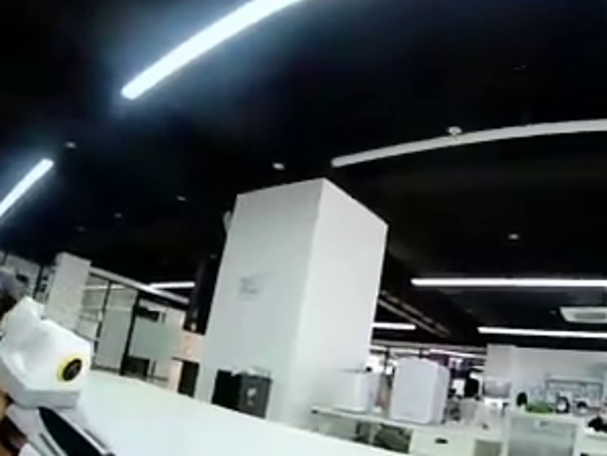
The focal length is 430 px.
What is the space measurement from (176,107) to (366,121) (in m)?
1.50

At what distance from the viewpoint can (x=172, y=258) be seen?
5.78 metres

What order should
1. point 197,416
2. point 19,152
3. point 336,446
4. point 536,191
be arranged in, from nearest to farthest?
point 336,446, point 197,416, point 536,191, point 19,152

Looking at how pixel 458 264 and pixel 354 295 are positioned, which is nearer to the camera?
pixel 354 295

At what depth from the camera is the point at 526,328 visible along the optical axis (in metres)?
5.31

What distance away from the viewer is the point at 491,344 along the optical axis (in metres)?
5.33

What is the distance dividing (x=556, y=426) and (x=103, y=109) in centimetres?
400.3

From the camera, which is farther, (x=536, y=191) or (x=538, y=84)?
(x=536, y=191)

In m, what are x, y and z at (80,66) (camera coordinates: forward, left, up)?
(2.919, 1.725, 1.343)

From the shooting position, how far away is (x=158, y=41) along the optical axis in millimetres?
2682

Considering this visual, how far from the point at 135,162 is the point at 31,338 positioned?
4.21m

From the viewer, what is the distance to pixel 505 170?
3.24m

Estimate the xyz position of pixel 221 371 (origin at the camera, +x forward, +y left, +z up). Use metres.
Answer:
(3.110, 0.628, -1.073)

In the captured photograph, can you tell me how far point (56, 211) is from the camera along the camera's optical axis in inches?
211.62

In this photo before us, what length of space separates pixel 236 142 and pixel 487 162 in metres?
2.08

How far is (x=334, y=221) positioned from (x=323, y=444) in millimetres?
2741

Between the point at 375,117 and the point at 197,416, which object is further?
the point at 375,117

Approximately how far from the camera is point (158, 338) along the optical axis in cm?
536.1

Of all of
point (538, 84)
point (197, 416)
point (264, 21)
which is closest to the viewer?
point (197, 416)

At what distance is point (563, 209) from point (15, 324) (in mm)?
4075

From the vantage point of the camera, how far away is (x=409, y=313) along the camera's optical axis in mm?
5211

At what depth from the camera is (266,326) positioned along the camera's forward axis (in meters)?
3.32

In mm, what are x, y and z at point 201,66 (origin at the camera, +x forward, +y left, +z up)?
(2879, 717, 1173)
